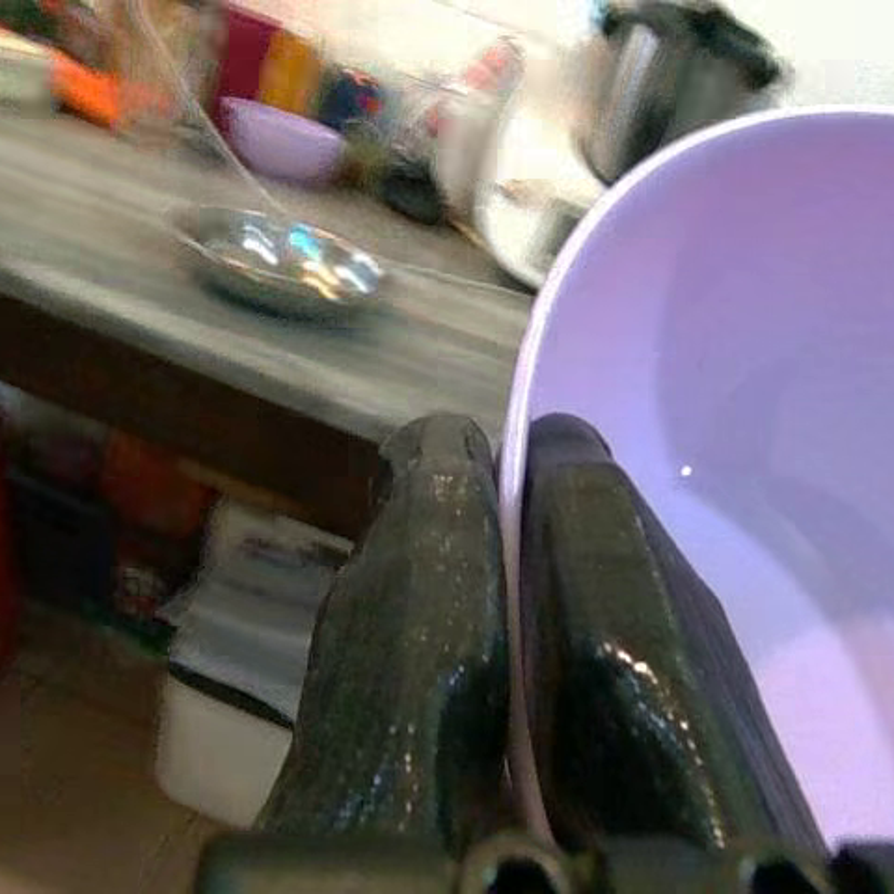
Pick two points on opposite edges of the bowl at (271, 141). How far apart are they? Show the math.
Real size ≈ 13.7 cm
Edge pixels: (225, 126), (339, 164)
Apparent size = √((339 - 225)² + (164 - 126)²) = 120 px
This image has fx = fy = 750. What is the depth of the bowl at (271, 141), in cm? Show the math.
Depth = focal length × real size / apparent size = 750 × 13.7 / 120 = 85.6 cm
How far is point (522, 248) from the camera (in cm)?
76.3
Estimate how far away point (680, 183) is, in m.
0.101
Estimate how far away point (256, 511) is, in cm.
101.3
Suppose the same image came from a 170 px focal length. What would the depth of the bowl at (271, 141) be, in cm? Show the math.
Depth = focal length × real size / apparent size = 170 × 13.7 / 120 = 19.4 cm
